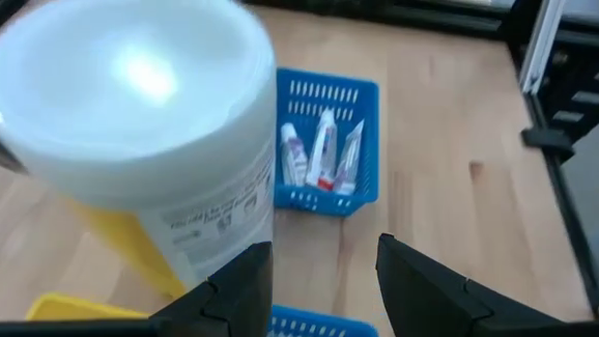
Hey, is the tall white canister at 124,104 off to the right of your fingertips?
Nope.
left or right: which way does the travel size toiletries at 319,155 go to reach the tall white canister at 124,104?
Left.
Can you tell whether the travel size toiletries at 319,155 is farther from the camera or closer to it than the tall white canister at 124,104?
Farther.
